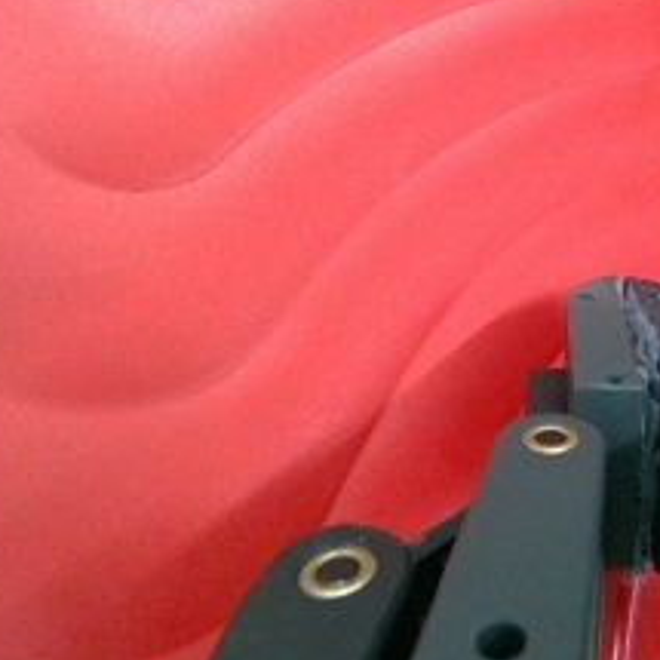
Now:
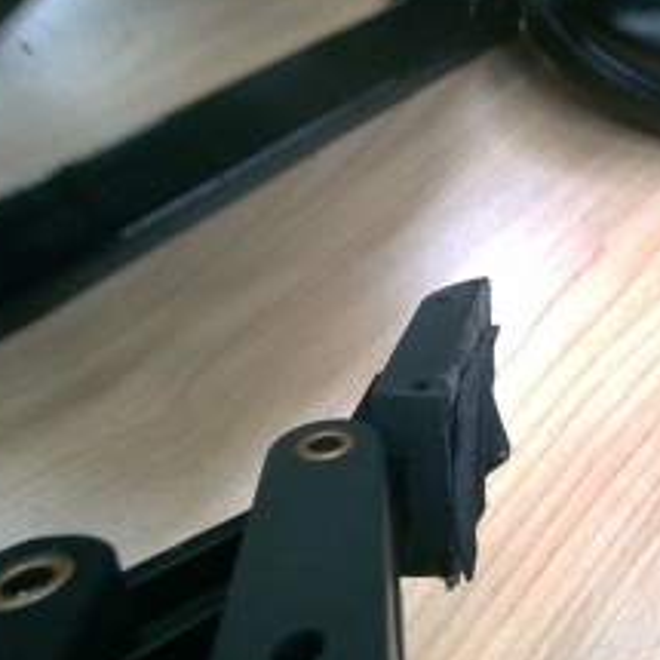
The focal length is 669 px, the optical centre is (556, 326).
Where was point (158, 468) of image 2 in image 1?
out of view
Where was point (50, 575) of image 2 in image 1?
on the gripper
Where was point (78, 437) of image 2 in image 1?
out of view
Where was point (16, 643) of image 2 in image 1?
on the gripper
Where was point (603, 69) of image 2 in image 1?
out of view
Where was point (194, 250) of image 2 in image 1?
out of view
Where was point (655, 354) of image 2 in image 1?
out of view
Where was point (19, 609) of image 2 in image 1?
on the gripper
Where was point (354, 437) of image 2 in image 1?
on the gripper
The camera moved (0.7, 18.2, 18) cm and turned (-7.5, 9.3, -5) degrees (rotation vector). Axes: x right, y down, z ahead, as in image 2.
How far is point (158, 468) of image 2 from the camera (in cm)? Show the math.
Same point in image 1: out of view, so can't triangulate
Depth ≈ 16.8 cm
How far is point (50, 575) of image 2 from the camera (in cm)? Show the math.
Same point in image 1: it moves with the camera, so can't triangulate
Depth ≈ 5.7 cm
